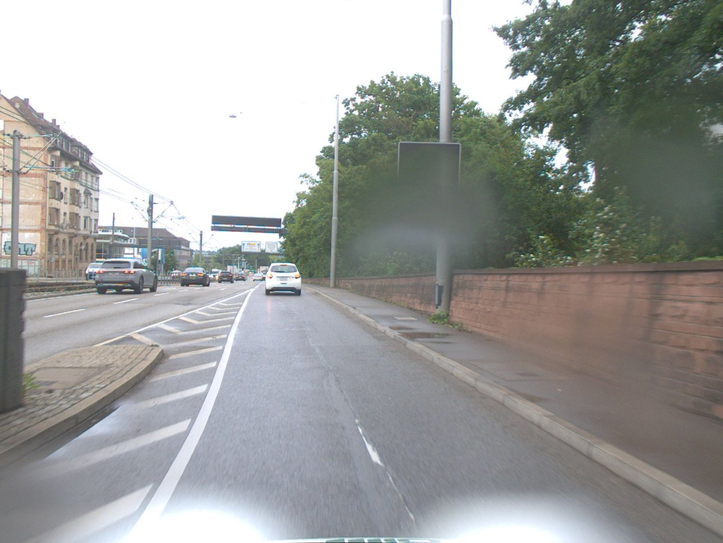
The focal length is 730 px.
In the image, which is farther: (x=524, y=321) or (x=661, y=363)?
(x=524, y=321)

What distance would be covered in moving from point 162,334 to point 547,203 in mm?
13477

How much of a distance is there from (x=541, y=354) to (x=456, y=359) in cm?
149

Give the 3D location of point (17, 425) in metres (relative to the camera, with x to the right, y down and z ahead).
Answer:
(-2.94, 1.25, 6.19)

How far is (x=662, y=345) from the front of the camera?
7991 millimetres

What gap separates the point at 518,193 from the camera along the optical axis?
2340 centimetres

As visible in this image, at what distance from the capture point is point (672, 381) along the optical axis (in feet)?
25.1

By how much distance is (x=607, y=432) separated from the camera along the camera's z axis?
6275mm

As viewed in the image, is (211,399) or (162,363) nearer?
(211,399)

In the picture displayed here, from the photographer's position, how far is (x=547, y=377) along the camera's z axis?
928 centimetres

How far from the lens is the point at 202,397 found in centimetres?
832

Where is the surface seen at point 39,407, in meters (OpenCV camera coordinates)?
(-3.11, 1.26, 6.99)

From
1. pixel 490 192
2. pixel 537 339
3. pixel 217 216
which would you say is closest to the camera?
pixel 537 339

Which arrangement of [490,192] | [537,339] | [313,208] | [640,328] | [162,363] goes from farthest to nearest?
[313,208]
[490,192]
[537,339]
[162,363]
[640,328]

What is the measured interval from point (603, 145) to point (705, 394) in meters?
13.8

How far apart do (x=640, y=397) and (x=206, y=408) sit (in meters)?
4.64

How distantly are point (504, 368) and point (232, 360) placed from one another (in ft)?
13.8

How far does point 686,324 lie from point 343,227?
4092 centimetres

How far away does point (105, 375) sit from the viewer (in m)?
9.18

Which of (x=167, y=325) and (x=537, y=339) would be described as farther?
(x=167, y=325)

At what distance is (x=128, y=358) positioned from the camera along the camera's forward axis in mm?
10649

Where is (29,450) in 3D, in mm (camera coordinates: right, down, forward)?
(-2614, 1345, 5699)

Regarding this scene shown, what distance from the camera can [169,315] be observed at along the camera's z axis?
20422mm
